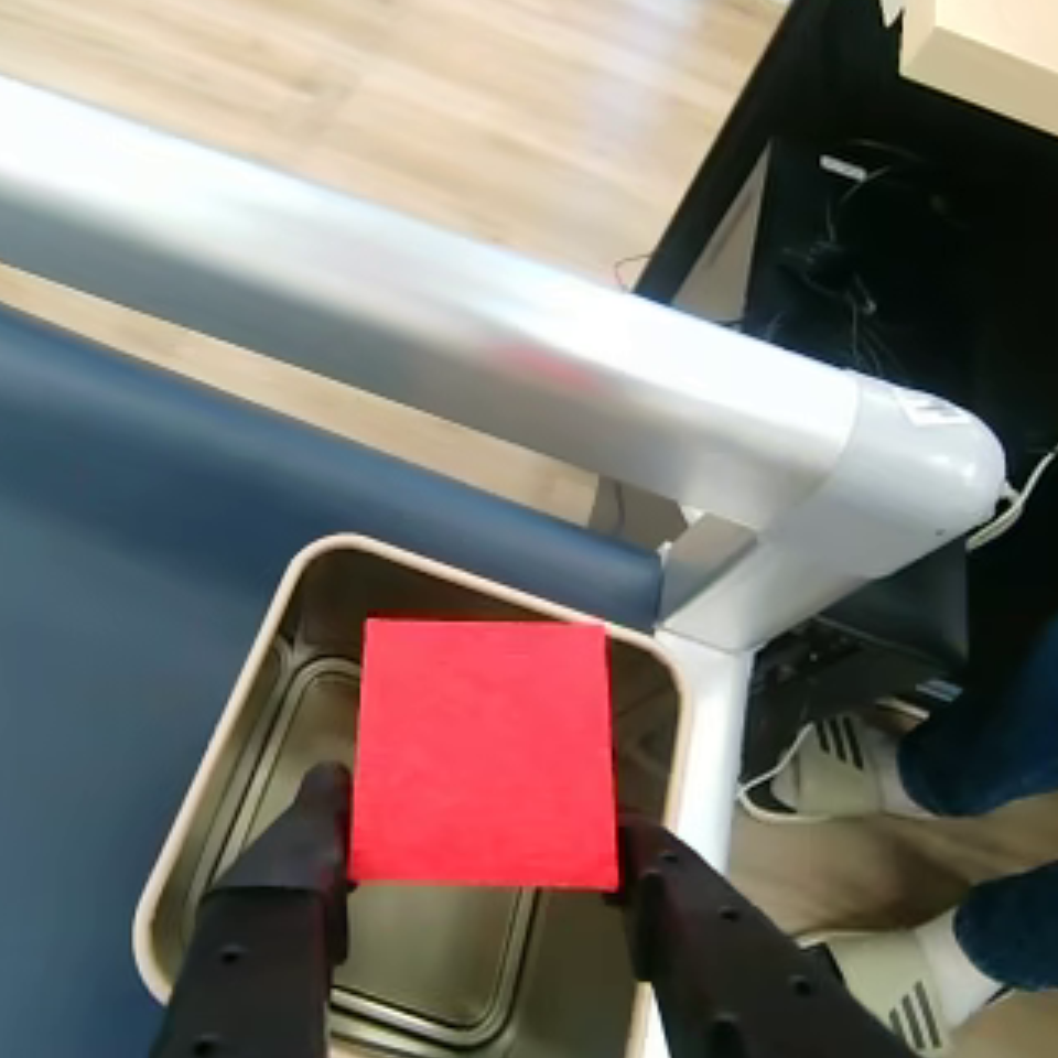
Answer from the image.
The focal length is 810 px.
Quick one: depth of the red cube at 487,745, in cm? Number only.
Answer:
12.0
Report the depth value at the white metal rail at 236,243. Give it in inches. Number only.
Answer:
6.8
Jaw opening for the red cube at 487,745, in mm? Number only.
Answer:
38
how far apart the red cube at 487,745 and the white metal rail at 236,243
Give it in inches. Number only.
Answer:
4.6
